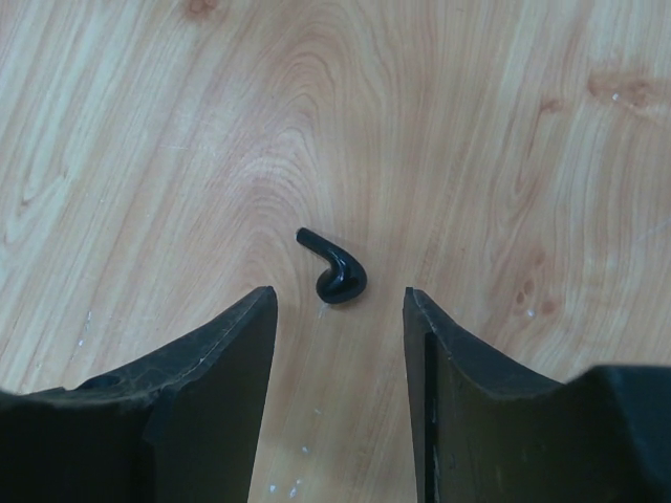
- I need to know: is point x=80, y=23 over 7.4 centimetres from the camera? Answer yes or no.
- yes
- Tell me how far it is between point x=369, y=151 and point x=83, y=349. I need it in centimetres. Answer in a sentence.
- In the real scene, point x=369, y=151 and point x=83, y=349 are separated by 13.0 centimetres, point to point.
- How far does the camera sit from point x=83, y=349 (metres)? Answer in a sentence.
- From the lens, point x=83, y=349 is about 0.169 metres away.
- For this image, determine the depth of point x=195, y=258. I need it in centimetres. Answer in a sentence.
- In camera coordinates, point x=195, y=258 has a depth of 17.0 centimetres.
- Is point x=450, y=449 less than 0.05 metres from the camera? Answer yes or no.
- no
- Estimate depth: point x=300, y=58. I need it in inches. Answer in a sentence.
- The camera is separated from point x=300, y=58 by 6.9 inches.
